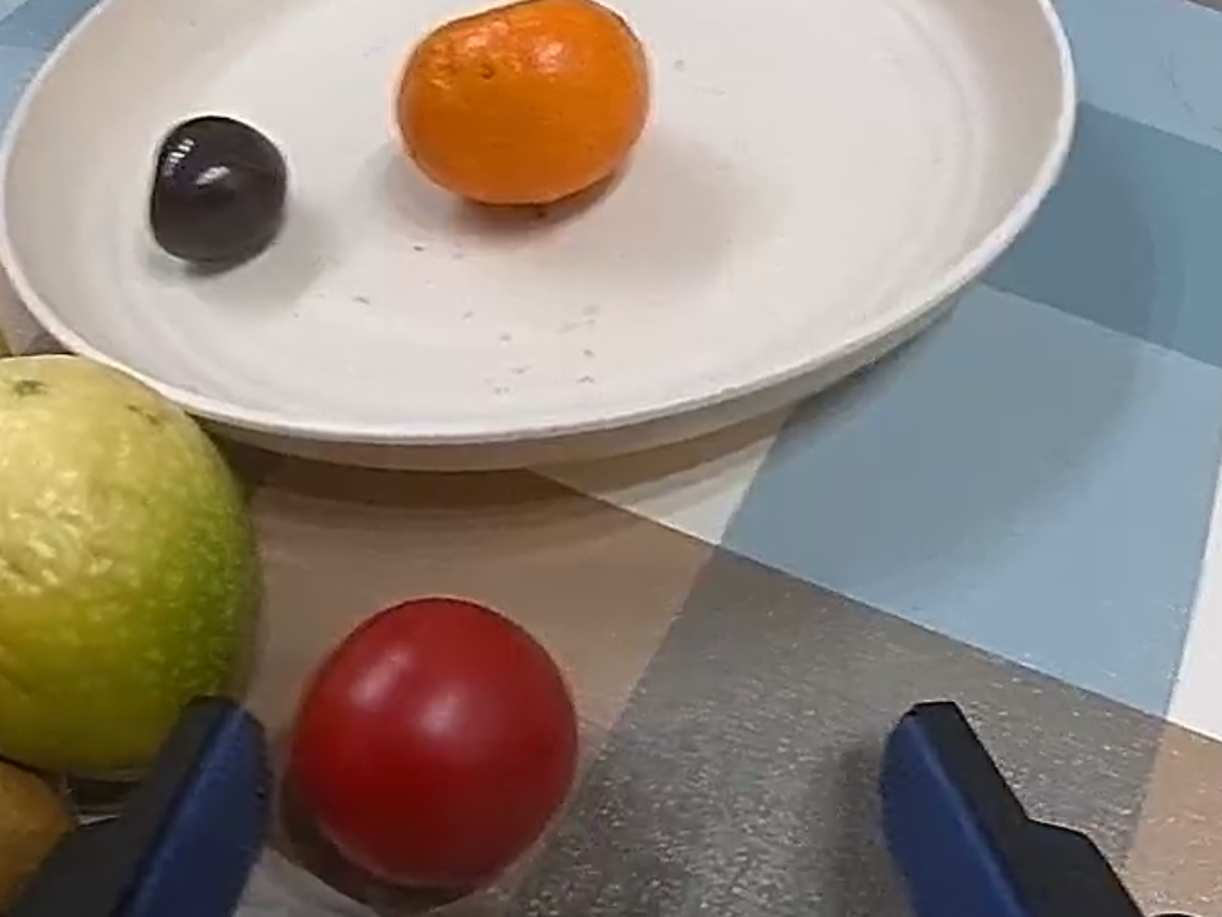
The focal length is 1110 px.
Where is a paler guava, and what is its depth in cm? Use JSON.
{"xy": [60, 554], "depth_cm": 10.5}
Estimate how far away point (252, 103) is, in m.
0.223
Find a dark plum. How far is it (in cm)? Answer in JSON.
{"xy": [217, 189], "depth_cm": 17.7}
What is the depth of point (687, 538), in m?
0.150
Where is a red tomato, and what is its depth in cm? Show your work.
Pixel: (434, 744)
Endpoints: (321, 662), (535, 845)
Size in pixels = sqrt((535 - 321)**2 + (845 - 662)**2) = 282 px
Actual size ~ 2.9 cm
Distance = focal length * actual size / size in pixels = 1110 * 2.9 / 282 = 11.4 cm
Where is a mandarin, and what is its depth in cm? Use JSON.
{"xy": [521, 98], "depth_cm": 16.3}
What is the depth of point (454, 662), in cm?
10.8
